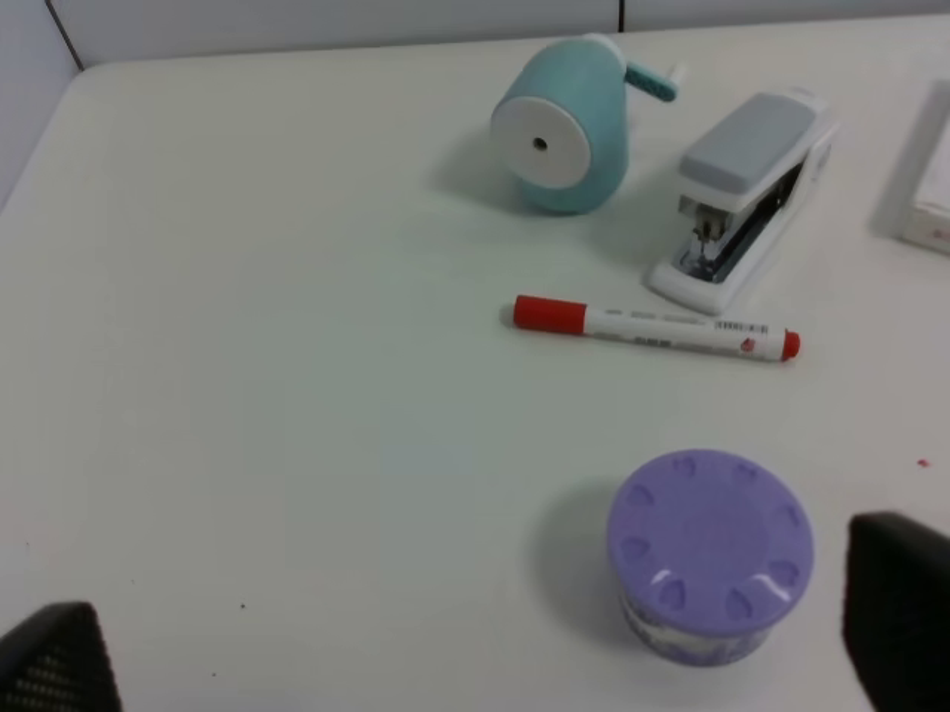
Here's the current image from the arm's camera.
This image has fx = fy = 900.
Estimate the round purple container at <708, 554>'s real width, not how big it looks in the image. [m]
0.076 m
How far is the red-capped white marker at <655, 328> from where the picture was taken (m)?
0.468 m
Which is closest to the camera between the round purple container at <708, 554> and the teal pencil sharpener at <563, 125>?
the round purple container
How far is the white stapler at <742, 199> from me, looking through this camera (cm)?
43.7 cm
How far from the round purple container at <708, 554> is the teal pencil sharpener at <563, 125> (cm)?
24.2 cm
